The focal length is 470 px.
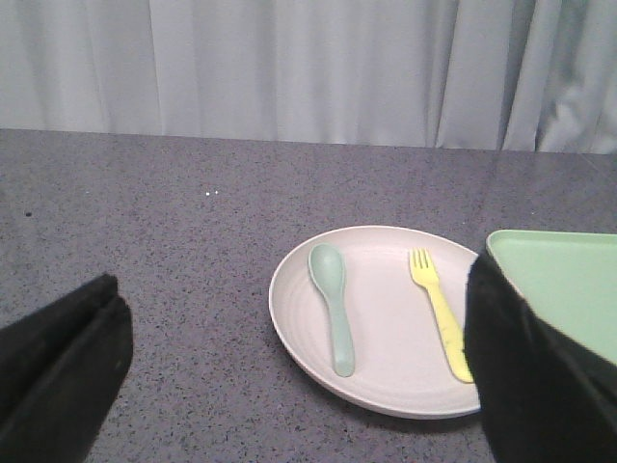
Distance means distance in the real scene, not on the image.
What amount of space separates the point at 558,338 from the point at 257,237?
459 millimetres

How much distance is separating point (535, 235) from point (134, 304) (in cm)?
43.0

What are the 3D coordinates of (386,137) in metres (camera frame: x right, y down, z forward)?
(0.124, -0.118, 0.766)

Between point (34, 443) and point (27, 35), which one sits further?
point (27, 35)

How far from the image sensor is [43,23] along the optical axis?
0.67 meters

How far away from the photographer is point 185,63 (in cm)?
69.8

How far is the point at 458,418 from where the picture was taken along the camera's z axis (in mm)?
347

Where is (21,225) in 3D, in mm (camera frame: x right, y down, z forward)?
(-319, 17, 529)

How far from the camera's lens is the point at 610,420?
0.211ft

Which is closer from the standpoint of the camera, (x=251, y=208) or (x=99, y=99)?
(x=251, y=208)

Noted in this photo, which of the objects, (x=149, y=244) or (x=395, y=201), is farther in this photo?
(x=395, y=201)

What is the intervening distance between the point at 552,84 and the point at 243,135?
0.49 metres

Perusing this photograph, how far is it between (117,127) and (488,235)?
57.3cm

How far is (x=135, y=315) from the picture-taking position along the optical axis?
0.42 m

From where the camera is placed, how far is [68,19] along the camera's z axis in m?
0.67

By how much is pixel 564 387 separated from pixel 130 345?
7.9 cm

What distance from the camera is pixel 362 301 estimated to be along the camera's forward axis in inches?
17.38

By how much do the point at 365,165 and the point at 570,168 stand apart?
311 millimetres

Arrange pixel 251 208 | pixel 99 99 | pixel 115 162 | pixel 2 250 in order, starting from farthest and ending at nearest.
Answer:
pixel 99 99, pixel 115 162, pixel 251 208, pixel 2 250

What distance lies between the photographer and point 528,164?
0.73m

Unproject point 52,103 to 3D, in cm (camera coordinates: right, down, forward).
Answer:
(-39.4, -16.3, 73.2)

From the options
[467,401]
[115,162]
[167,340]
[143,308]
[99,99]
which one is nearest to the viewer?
[467,401]

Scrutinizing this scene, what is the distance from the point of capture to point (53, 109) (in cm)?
73.7
